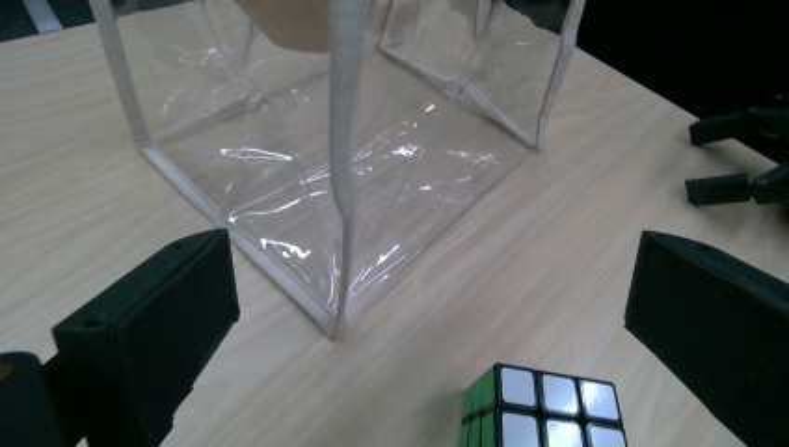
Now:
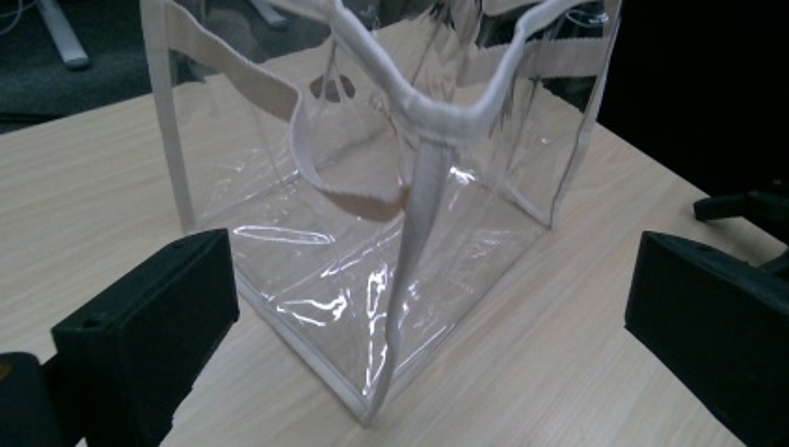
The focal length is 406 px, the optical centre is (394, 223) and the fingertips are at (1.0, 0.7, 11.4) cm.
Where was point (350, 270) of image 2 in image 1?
[318, 188]
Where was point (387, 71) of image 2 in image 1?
out of view
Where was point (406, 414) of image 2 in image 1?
[378, 326]
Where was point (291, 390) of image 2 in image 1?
[252, 302]
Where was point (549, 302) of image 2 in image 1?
[535, 220]
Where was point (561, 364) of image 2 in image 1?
[547, 279]
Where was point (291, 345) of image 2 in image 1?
[251, 258]
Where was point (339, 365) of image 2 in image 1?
[305, 278]
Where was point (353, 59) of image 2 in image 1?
out of view
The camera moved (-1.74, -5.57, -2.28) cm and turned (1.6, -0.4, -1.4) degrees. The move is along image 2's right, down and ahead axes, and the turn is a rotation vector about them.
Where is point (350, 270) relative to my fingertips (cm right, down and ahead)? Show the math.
Same point in image 1: (318, 188)
Lens distortion: small
Without the rotation = (318, 188) rotated by (-1.6, 0.4, 1.4) degrees = (322, 198)
Disparity in y = 198 - 270 = -72 px
Pixels from centre = 198 - 223 = -25 px
Depth = (focal length * move down - pixels from centre * move ahead) / disparity = (406 * (-5.57) - (-25) * (-2.28)) / (-72) = (-2261.42 - 57) / (-72) = -2318.42 / (-72) = 32.2 cm
Right of the camera = (x - centre x) * depth / focal length = (350 - 394) * 32.2 / 406 = -3.5 cm
Down from the camera = (y - centre y) * depth / focal length = (270 - 223) * 32.2 / 406 = 3.7 cm
From the fingertips = (right, down, depth) - fingertips = (-3.5, 3.7, 32.2) - (1.0, 0.7, 11.4) = (-4.5, 3.0, 20.8) cm
Would closing now pinch that exact spot? no
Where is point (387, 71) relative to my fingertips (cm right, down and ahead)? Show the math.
Same point in image 1: out of view, so can't triangulate
Depth by eye ≈ 12.4 cm
Right of the camera = (x - centre x) * depth / focal length = (387 - 394) * 12.4 / 406 = -0.2 cm
Down from the camera = (y - centre y) * depth / focal length = (71 - 223) * 12.4 / 406 = -4.6 cm
From the fingertips = (right, down, depth) - fingertips = (-0.2, -4.6, 12.4) - (1.0, 0.7, 11.4) = (-1.2, -5.3, 1.0) cm
Would closing now pinch that exact spot? no
